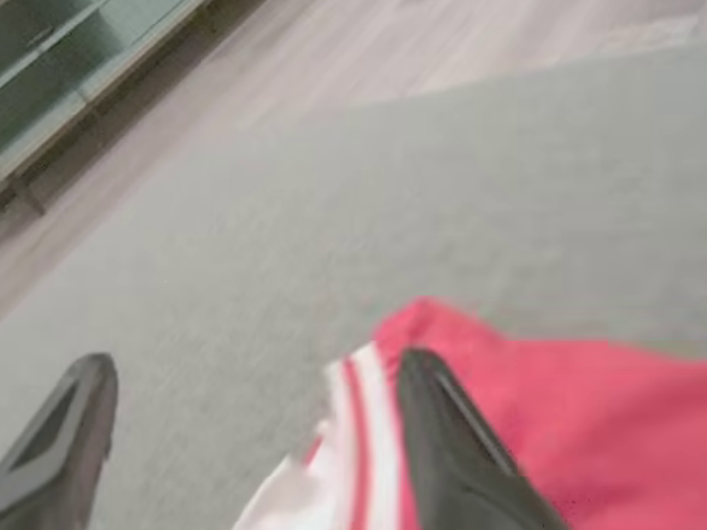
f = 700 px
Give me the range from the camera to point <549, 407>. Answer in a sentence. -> In camera coordinates, point <549, 407> has a depth of 15.5 centimetres.
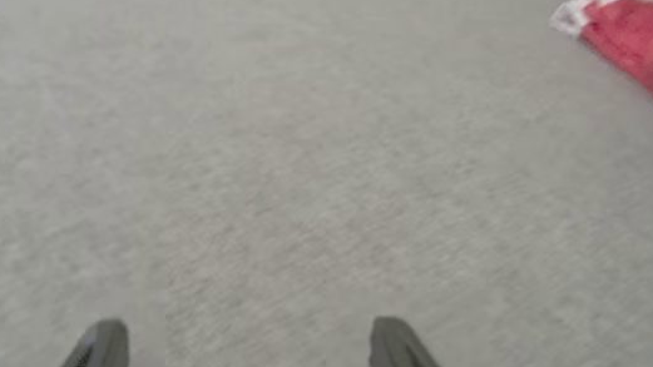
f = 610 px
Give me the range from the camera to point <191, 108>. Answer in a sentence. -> In camera coordinates, point <191, 108> has a depth of 24.7 centimetres.
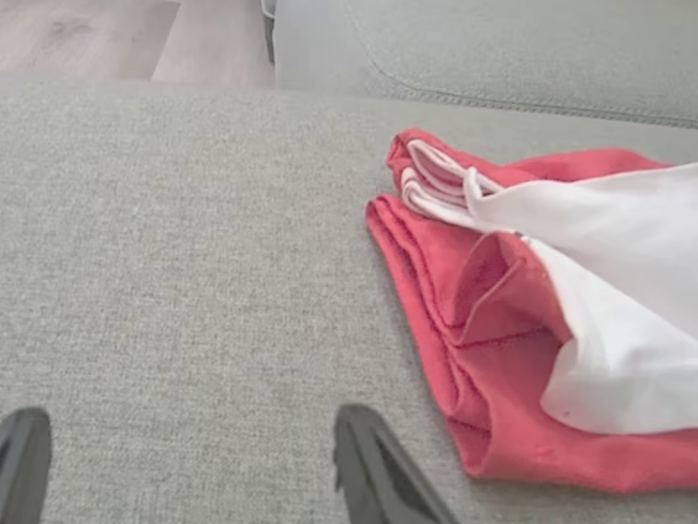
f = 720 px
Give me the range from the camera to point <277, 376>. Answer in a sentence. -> In camera coordinates, point <277, 376> has a depth of 19.9 centimetres.
